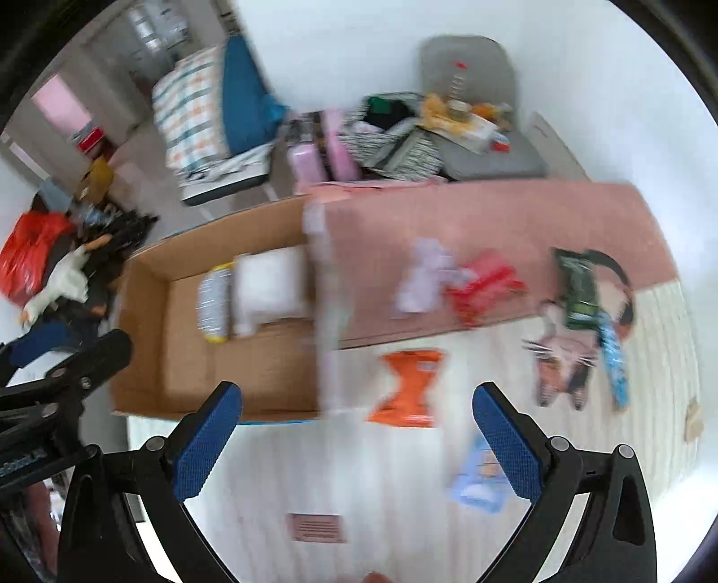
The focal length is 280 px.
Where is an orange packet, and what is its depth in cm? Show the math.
Location: (409, 386)
Opposite edges: (399, 427), (411, 349)
Apparent size = √((411 − 399)² + (427 − 349)²) = 79 px
Real size ≈ 9.6 cm
Distance from the camera = focal length × real size ÷ apparent size = 280 × 9.6 ÷ 79 = 34.0 cm
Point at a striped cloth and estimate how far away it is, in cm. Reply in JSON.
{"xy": [359, 485], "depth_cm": 29.9}
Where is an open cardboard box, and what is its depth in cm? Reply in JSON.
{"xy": [144, 323], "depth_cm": 36.3}
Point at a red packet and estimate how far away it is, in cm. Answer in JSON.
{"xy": [487, 283], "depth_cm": 32.7}
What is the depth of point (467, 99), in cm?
77.5
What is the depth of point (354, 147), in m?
0.84
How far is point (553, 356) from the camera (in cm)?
30.9
